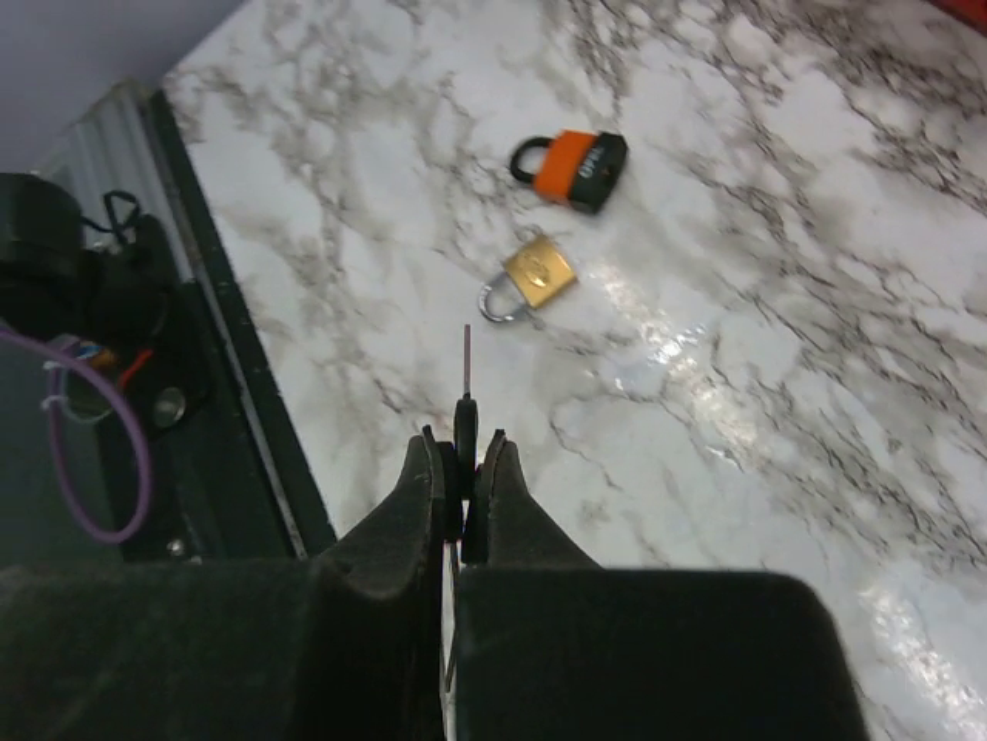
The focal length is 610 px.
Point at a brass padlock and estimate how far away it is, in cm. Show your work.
Location: (540, 270)
Endpoints: (483, 313), (561, 254)
Size in the image = sqrt((561 - 483)^2 + (313 - 254)^2) = 98 px
True size: about 5.8 cm
Distance = focal length * true size / size in the image = 610 * 5.8 / 98 = 36.1 cm
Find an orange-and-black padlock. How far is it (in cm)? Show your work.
Location: (580, 170)
Endpoints: (554, 200), (577, 131)
Size in the image = sqrt((577 - 554)^2 + (200 - 131)^2) = 73 px
True size: about 4.3 cm
Distance = focal length * true size / size in the image = 610 * 4.3 / 73 = 35.9 cm
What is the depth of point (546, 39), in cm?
41.1
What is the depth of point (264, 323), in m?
0.436
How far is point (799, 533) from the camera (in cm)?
27.4
